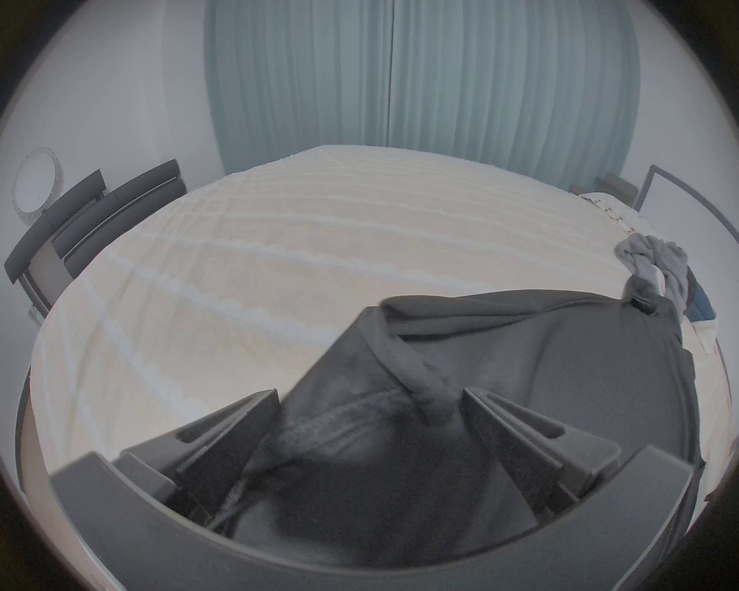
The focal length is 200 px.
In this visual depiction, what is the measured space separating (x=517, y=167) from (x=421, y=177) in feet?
3.634

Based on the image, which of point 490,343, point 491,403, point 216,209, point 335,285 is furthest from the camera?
point 216,209

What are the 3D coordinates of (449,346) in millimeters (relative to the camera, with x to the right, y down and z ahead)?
(49, 31, 114)

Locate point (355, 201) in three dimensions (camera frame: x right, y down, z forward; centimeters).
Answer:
(-1.9, -13.8, 27.8)

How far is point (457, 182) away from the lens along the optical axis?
1.336 ft

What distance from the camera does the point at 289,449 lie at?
0.230ft

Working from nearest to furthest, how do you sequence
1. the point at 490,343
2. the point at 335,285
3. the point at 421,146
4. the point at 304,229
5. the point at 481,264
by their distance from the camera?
1. the point at 490,343
2. the point at 335,285
3. the point at 481,264
4. the point at 304,229
5. the point at 421,146

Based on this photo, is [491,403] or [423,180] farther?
[423,180]

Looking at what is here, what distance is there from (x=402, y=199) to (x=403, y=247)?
140 mm

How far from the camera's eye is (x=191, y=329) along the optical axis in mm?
119

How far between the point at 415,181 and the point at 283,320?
38.7 cm

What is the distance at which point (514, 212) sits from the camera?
0.973ft

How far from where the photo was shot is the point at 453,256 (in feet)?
0.604

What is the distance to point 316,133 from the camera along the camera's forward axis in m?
1.144

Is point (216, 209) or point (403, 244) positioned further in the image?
point (216, 209)

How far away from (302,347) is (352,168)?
486 millimetres

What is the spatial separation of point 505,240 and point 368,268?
0.606ft

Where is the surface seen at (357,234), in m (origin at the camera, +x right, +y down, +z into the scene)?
(-0.012, -0.064, 0.208)

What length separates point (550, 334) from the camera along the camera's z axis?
0.117 meters

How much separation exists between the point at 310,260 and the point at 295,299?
0.156 feet

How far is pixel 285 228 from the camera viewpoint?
219 millimetres

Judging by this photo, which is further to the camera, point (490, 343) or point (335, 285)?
point (335, 285)

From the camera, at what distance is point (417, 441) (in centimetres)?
7.8
